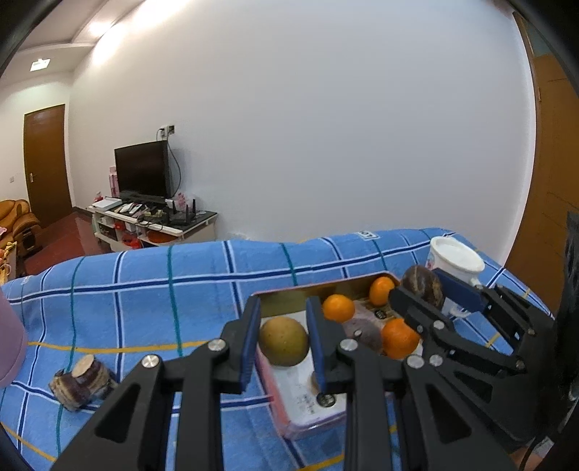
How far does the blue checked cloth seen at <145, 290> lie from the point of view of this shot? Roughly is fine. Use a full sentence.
From the lens, the blue checked cloth seen at <145, 290> is about 231 mm away.
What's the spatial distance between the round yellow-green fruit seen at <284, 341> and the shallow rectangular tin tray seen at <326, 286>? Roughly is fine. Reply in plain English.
Straight-line distance, the round yellow-green fruit seen at <284, 341> to the shallow rectangular tin tray seen at <326, 286>: 174 mm.
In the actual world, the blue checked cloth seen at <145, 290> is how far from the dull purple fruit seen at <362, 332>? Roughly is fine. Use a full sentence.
The distance of the blue checked cloth seen at <145, 290> from the dull purple fruit seen at <362, 332> is about 247 mm.
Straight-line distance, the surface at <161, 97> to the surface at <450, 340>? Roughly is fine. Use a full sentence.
The surface at <450, 340> lies at a distance from the surface at <161, 97> of about 2047 mm.
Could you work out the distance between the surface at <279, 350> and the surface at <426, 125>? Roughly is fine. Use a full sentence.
In the real scene, the surface at <279, 350> and the surface at <426, 125> are separated by 1262 mm, point to point.
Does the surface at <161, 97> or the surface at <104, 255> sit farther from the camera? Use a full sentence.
Of the surface at <161, 97> and the surface at <104, 255>, the more distant from the viewpoint is the surface at <161, 97>.
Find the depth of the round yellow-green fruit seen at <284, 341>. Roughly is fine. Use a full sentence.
Seen from the camera, the round yellow-green fruit seen at <284, 341> lies at a depth of 100 mm.
